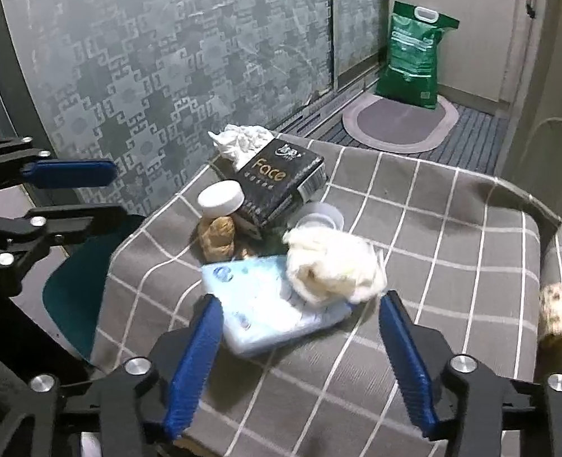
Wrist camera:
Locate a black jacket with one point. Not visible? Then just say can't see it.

can't see it

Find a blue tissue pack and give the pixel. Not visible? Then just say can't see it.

x=267, y=307

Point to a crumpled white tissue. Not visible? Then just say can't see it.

x=335, y=265

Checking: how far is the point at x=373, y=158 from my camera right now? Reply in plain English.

That's 0.269m.

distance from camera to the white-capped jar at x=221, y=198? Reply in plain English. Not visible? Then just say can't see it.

Roughly 0.223m.

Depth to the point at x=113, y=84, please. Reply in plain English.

Looks like 0.512m.

